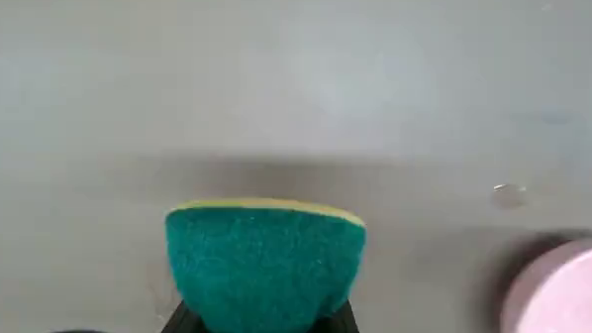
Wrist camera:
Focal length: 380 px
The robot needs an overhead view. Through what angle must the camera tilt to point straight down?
6°
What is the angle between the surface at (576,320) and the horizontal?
0°
